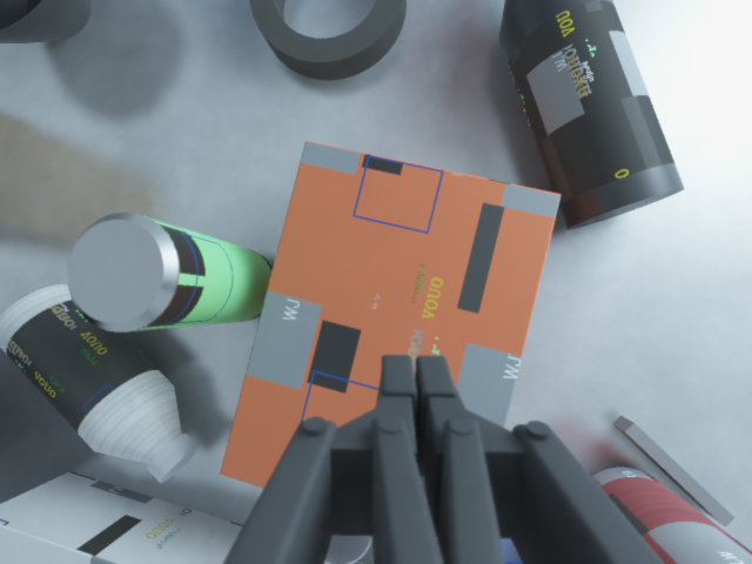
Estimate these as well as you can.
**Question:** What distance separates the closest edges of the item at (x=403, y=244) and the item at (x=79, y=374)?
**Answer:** 36 mm.

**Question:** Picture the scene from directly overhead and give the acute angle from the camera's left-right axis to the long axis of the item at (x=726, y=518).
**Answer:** 45 deg.

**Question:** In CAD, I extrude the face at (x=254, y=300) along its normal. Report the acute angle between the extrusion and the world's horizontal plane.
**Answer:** 0 deg.

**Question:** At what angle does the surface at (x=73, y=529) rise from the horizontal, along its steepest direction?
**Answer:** 90 deg.

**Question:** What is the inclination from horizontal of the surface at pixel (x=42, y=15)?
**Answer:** 67 deg.

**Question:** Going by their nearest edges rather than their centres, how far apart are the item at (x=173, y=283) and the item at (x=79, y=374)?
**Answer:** 52 mm.

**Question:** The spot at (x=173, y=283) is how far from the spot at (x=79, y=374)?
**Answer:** 139 mm.

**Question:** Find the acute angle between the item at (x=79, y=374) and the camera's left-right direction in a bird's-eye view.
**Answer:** 43 deg.

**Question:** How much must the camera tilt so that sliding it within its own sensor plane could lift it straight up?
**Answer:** 83 deg.

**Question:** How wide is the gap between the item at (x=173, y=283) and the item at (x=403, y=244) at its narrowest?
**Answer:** 17 mm.

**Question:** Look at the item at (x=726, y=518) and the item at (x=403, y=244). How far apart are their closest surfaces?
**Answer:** 82 mm.

